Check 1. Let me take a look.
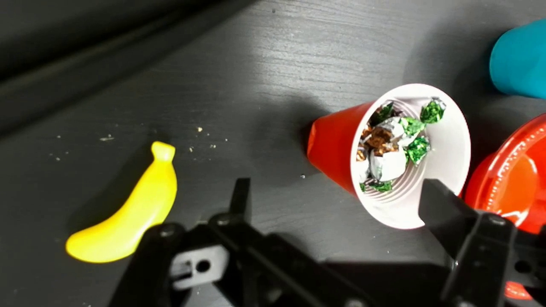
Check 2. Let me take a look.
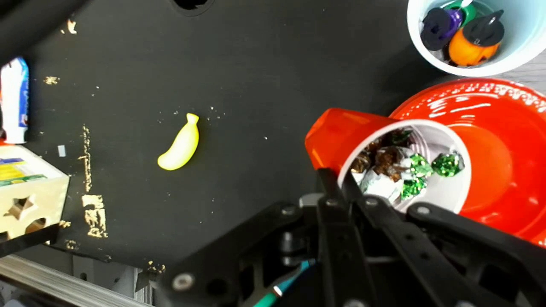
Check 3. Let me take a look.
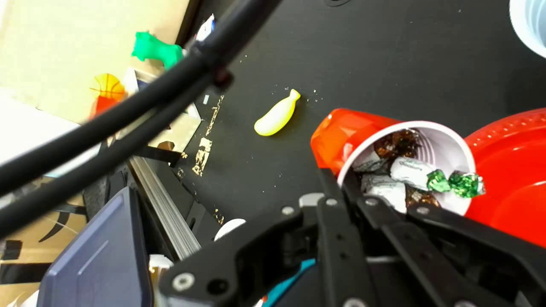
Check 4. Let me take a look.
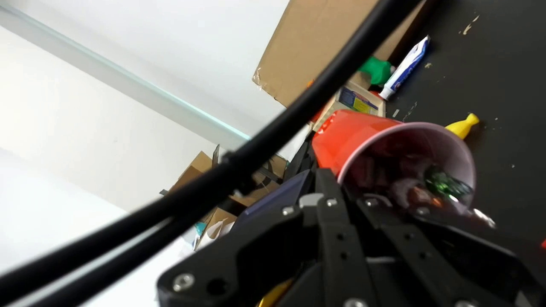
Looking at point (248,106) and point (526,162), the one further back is point (248,106).
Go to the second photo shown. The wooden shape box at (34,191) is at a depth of 52 centimetres.
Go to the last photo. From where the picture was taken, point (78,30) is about 161 centimetres away.
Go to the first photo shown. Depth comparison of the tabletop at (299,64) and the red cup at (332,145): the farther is the tabletop.
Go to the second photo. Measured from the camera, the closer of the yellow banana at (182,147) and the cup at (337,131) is the cup.
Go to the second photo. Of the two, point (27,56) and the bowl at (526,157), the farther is point (27,56).
